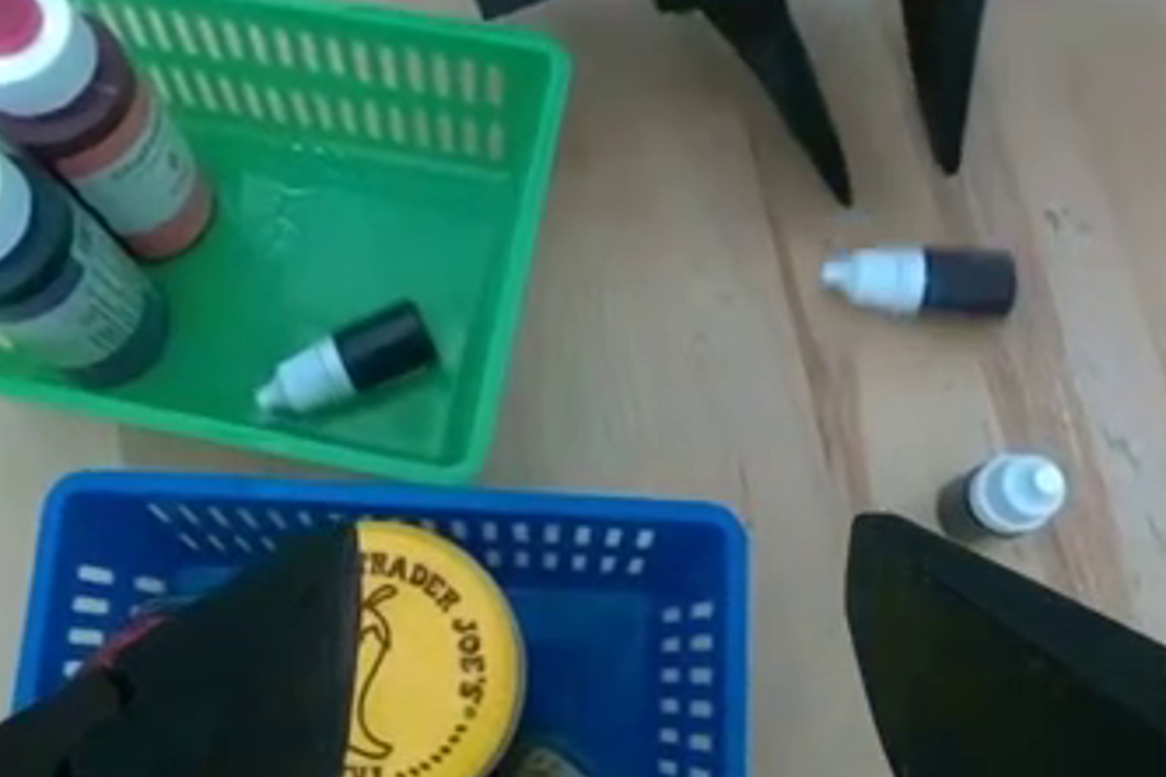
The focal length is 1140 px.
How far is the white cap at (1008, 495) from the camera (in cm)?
24.0
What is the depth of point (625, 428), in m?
0.303
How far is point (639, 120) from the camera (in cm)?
32.8
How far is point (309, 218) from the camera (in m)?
0.322
